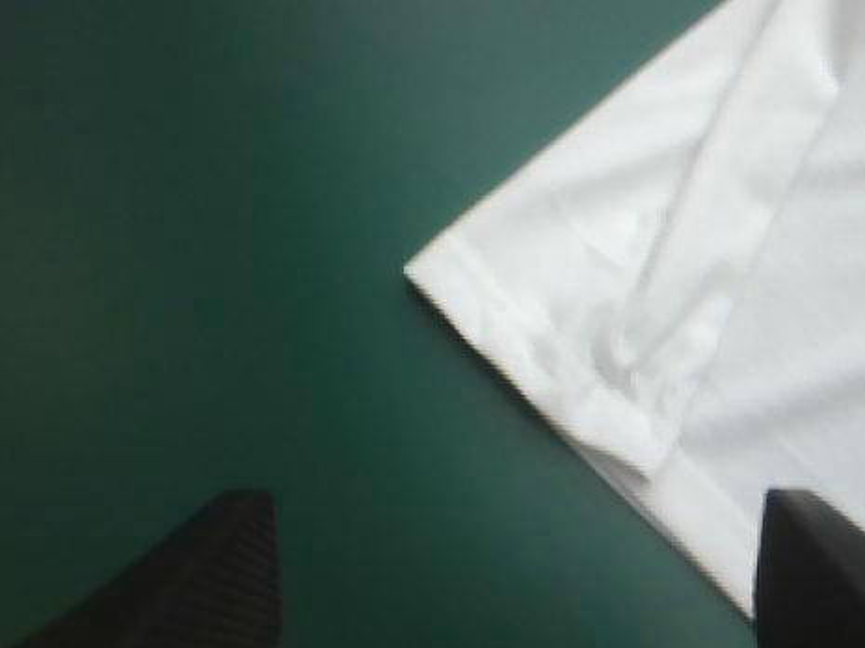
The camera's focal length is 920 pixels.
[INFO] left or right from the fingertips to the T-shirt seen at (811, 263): right
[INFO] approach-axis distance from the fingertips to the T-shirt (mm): 194
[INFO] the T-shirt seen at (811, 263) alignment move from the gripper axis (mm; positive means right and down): (101, 23)
